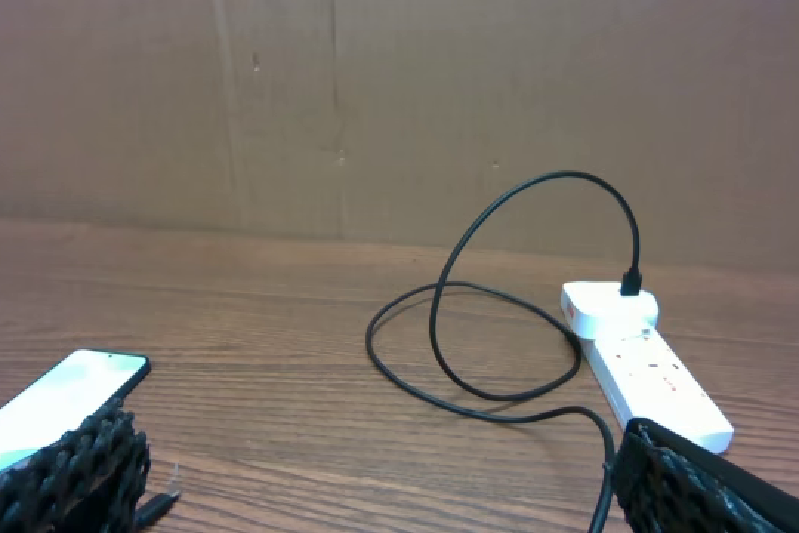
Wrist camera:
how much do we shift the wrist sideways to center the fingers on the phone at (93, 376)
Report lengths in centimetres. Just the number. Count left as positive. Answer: 23.7
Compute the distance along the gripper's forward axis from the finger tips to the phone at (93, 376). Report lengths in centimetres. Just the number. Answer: 23.6
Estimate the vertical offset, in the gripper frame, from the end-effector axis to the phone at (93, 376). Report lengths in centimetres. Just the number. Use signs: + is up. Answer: -16.9
